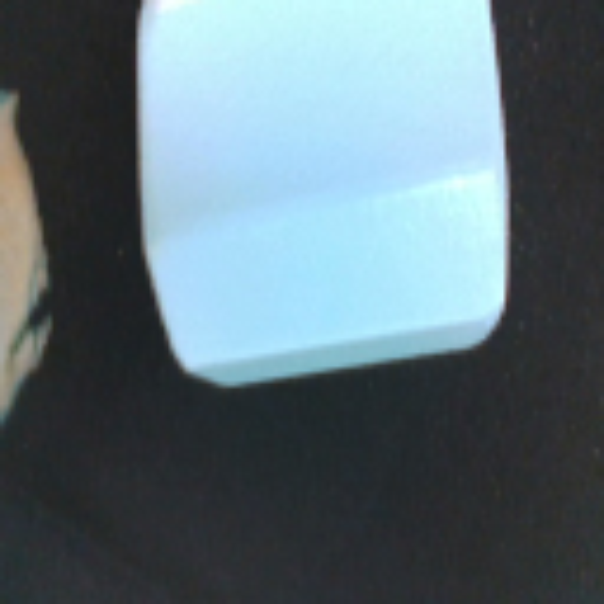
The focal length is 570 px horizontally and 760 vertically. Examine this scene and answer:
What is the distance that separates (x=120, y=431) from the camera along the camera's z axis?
0.537ft

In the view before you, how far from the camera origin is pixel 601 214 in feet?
0.473

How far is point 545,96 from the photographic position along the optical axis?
13.2 centimetres

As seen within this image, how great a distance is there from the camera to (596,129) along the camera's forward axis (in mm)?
135

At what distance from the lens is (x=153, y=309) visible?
0.149 metres

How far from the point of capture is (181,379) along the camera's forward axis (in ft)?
0.517

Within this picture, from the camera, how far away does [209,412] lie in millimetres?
163

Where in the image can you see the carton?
(318, 191)

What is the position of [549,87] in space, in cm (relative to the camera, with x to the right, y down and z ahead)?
(5.6, -3.7, 13.1)

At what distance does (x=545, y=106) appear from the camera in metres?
0.133
